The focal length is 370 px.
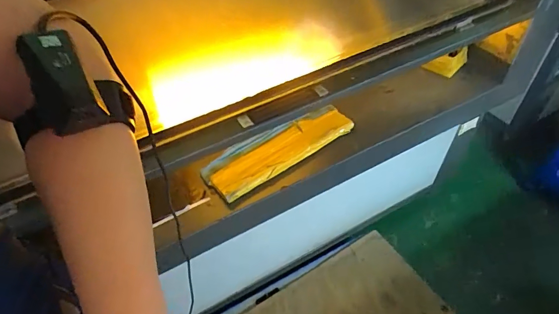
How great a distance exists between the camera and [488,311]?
1445 mm

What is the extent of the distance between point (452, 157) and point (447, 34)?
100.0cm

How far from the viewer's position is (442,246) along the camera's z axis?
1.55 metres

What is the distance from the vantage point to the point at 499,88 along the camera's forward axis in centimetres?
108.3

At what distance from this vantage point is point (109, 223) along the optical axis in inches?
10.28

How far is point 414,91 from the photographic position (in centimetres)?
113.1

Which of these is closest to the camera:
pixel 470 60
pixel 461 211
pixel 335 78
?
pixel 335 78

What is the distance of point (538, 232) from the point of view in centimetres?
164.6

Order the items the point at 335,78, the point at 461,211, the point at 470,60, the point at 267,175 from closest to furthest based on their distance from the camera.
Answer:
1. the point at 335,78
2. the point at 267,175
3. the point at 470,60
4. the point at 461,211

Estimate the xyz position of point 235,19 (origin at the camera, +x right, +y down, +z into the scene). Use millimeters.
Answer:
(-168, -525, 1406)

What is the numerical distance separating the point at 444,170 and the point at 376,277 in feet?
2.07

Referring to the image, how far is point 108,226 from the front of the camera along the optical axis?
0.26 metres

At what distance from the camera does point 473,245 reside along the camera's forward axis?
61.74 inches

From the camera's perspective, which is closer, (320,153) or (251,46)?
(320,153)

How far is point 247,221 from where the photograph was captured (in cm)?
91.5

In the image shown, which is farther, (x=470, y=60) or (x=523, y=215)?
(x=523, y=215)

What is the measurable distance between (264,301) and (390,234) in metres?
0.62

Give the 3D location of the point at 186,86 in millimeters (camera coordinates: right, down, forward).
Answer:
(-347, -264, 1372)

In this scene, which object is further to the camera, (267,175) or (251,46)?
(251,46)

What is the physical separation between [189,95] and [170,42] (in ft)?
0.65

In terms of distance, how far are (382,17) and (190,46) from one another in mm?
765

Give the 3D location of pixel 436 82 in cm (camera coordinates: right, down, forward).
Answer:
(47.5, -22.5, 111.7)

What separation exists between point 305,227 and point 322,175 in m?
0.40
